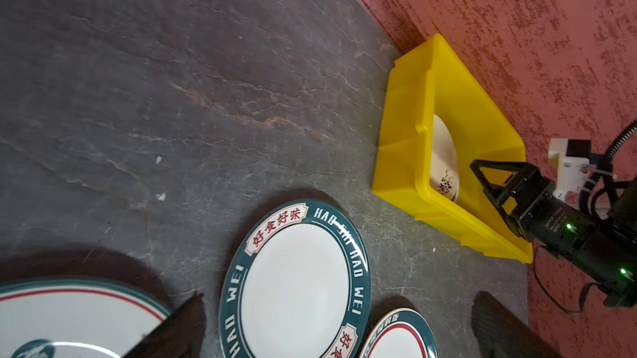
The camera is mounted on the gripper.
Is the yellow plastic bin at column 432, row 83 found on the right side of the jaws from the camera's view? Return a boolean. True
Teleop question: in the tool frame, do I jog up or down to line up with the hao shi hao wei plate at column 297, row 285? Down
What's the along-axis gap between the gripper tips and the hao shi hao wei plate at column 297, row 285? Roughly 13.6 centimeters
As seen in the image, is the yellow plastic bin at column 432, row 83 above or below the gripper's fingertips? Above
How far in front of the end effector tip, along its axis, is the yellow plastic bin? Roughly 30.9 centimeters
